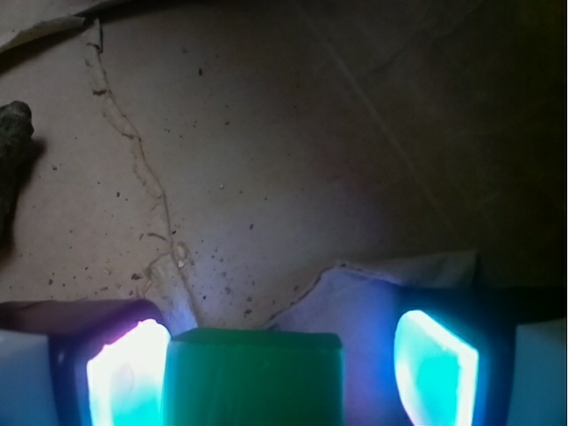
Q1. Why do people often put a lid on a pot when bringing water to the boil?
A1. The lid traps heat so the water boils faster.

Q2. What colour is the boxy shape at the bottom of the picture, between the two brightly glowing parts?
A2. Green

Q3. i need the depth for the cardboard floor at (266,160)
In millimetres, please. Answer in a sentence.
A3. It's roughly 92 mm from the lens.

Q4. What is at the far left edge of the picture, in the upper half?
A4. It is a dark, rough, lumpy object that looks like a piece of stick.

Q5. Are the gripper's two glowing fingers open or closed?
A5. Open

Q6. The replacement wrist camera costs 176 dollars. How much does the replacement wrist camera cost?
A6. 176 dollars

